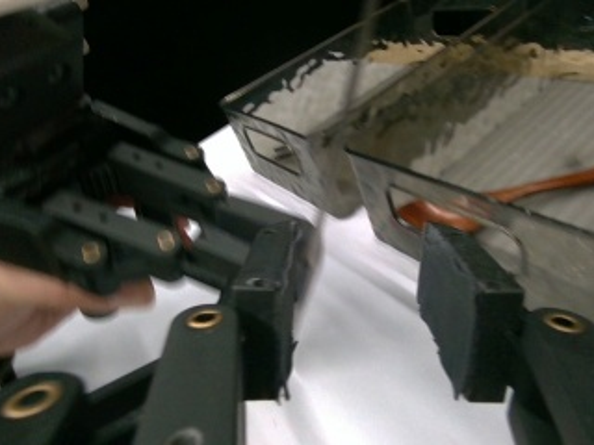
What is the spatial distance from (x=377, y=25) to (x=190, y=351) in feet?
1.559

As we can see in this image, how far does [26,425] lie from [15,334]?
0.175 meters

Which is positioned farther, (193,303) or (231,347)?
(193,303)

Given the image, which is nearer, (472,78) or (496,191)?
(496,191)

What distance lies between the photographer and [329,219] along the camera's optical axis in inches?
12.55

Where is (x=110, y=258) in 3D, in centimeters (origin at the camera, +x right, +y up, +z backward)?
(-6.2, -1.2, -13.9)

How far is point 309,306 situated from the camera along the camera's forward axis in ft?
0.854

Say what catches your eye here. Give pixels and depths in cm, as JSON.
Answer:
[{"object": "wooden spoon", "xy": [578, 180], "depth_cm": 24.4}]

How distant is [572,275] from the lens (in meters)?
0.155

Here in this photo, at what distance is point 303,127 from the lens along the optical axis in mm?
433

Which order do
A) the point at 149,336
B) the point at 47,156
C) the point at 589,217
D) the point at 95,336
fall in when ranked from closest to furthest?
the point at 47,156
the point at 589,217
the point at 149,336
the point at 95,336

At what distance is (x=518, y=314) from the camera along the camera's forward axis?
6.8 centimetres

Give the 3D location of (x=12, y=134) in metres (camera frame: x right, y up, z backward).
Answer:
(-0.095, 0.029, -0.139)

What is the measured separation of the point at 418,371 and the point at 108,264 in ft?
0.502

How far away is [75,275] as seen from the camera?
0.455ft

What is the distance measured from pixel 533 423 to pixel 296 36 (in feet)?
3.355

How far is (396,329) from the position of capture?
0.225m

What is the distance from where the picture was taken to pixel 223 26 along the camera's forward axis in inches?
33.45
